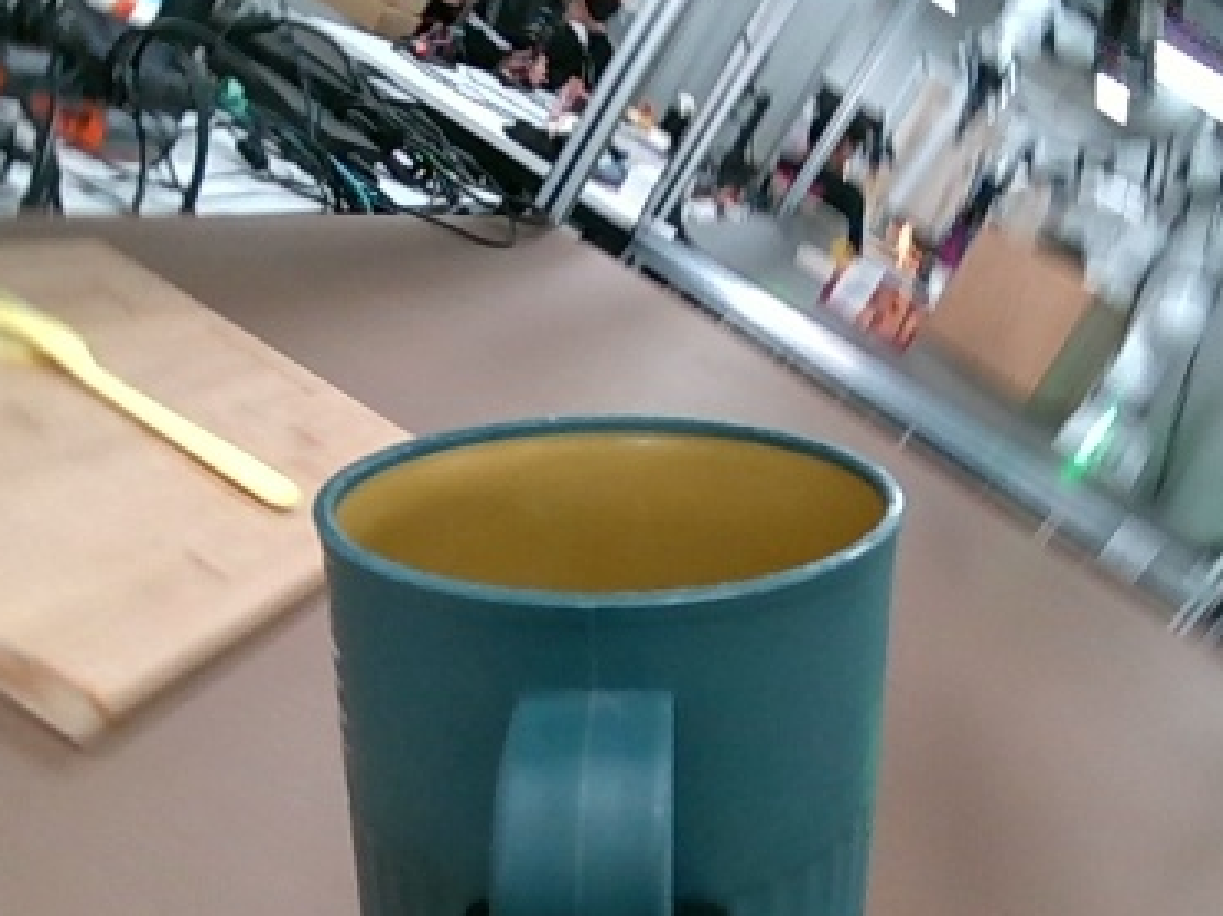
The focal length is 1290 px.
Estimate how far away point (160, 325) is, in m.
0.619
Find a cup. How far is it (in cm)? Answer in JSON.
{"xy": [609, 626], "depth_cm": 14.3}
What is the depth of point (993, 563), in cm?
129.4
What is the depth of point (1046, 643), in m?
1.136
